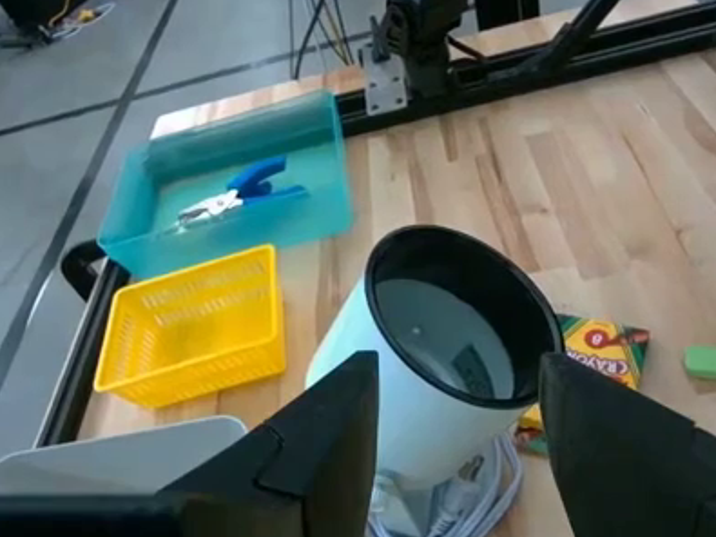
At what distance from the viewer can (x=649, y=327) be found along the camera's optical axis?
0.464 metres

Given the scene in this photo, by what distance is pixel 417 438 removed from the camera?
297 millimetres

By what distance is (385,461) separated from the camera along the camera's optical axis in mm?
318

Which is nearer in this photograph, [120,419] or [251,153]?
[120,419]

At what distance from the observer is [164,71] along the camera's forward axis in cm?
326.5

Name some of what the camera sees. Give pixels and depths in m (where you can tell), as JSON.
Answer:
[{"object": "white cup", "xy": [446, 376]}, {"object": "yellow basket", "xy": [187, 320], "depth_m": 0.622}, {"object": "blue-handled scissors", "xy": [234, 196]}]

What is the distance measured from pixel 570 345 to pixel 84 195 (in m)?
2.568

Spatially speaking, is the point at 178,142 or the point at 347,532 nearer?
the point at 347,532

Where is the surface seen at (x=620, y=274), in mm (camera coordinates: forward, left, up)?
(508, -236, -6)

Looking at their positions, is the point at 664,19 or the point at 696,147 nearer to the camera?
the point at 696,147

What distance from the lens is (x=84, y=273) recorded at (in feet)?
2.426

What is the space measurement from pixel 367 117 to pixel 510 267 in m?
0.470

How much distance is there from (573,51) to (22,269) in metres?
2.276

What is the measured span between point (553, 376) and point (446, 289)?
0.862 ft

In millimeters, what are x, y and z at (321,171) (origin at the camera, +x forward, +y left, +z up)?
(738, 43, 120)

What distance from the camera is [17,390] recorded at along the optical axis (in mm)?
1892

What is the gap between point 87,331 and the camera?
0.641m

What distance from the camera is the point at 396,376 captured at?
0.915ft
